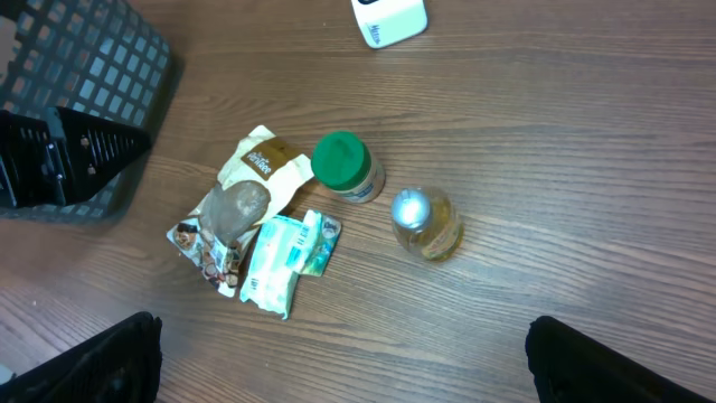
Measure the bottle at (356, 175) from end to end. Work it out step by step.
Actual span ≈ 10.0 cm
Edge pixels: (318, 142), (379, 194)
Apparent span = sqrt((379 - 318)^2 + (194 - 142)^2) = 80 px
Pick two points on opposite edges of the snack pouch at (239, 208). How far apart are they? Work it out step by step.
Actual span ≈ 21.8 cm
Edge pixels: (198, 267), (286, 143)
Apparent span = sqrt((286 - 198)^2 + (267 - 143)^2) = 152 px
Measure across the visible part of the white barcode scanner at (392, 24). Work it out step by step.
Actual span ≈ 9.4 cm
Edge pixels: (358, 24), (426, 24)
Apparent span = 426 - 358 = 68 px
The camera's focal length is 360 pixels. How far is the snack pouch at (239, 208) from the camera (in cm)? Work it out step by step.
Distance = focal length * actual span / apparent span = 360 * 21.8 / 152 = 51.6 cm
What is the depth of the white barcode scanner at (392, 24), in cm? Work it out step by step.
Distance = focal length * actual span / apparent span = 360 * 9.4 / 68 = 49.8 cm
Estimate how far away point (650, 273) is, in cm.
34.5
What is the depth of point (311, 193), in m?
0.51
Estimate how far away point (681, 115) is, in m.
0.37
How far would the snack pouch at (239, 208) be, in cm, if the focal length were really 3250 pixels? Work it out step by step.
Distance = focal length * actual span / apparent span = 3250 * 21.8 / 152 = 466.1 cm
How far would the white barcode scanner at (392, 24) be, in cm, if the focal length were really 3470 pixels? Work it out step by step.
Distance = focal length * actual span / apparent span = 3470 * 9.4 / 68 = 479.7 cm
